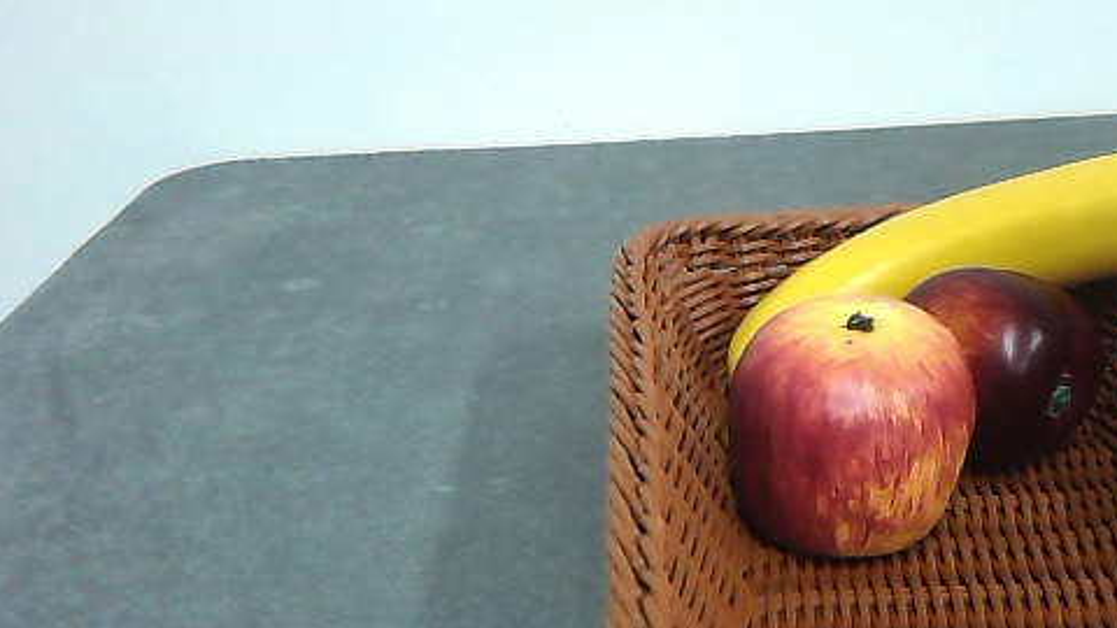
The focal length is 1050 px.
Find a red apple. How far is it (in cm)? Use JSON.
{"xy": [855, 396], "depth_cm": 27.8}
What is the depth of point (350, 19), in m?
0.643
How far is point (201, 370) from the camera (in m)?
0.442
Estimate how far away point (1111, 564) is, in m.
0.313
